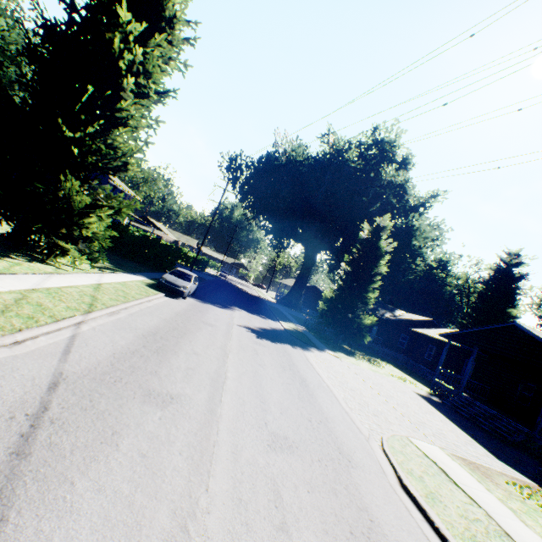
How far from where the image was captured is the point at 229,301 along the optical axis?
25.6 m

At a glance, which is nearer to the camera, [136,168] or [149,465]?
[149,465]

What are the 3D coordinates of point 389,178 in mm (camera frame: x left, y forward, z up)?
(-23270, 53000, 18136)

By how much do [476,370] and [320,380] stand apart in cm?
2064

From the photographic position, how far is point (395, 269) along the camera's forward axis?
55969 millimetres

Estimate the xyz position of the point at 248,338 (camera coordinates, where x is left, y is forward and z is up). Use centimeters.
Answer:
(116, 1403, -349)

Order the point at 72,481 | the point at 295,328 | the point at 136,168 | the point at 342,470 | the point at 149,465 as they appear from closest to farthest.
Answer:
the point at 72,481 < the point at 149,465 < the point at 342,470 < the point at 136,168 < the point at 295,328

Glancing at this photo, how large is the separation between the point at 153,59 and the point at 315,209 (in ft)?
115

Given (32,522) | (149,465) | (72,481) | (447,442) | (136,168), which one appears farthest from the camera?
(136,168)

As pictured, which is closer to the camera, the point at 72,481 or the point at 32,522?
the point at 32,522

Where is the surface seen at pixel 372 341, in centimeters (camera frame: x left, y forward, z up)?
(-1259, 3372, -880)

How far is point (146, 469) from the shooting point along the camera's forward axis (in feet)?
12.3

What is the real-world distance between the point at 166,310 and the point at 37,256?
677cm

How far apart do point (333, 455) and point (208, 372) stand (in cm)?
384

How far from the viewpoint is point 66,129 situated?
39.6 ft

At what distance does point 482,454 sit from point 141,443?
13.2 meters

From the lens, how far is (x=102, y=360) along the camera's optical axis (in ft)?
20.2

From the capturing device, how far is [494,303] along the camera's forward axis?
46.6m

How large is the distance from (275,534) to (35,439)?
133 inches

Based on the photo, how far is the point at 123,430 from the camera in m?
4.29

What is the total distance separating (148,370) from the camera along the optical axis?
21.4ft

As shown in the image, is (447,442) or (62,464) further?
(447,442)

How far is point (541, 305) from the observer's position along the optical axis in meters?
52.2
